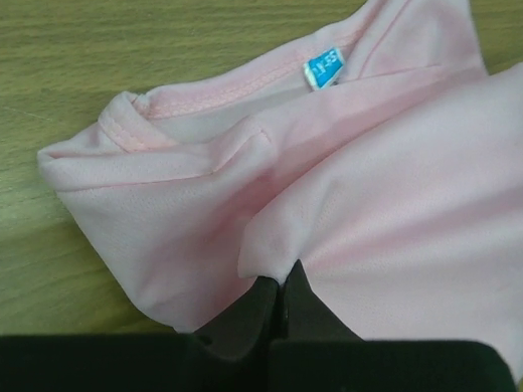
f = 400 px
| the blue label range from camera (centimeters) | 19.0 |
| the blue label width, estimated (centimeters) | 1.4 |
| camera depth of the pink cloth (centimeters) | 17.8 |
